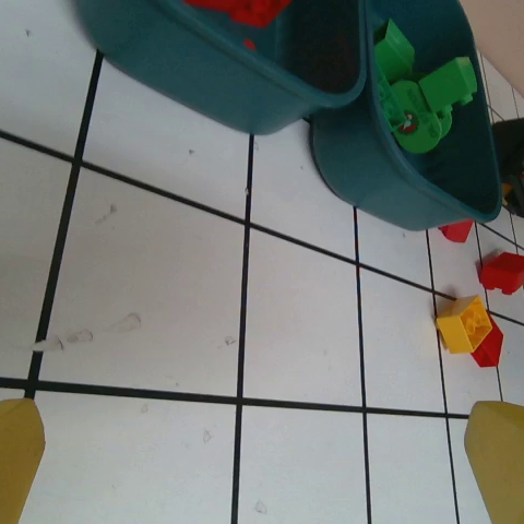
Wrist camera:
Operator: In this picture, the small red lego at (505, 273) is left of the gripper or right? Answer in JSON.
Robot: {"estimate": "right"}
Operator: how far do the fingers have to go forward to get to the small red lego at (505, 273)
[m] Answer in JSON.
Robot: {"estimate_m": 0.303}
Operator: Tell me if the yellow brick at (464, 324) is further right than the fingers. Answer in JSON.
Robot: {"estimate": true}
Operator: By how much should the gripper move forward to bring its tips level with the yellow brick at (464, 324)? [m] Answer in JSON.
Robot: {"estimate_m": 0.219}
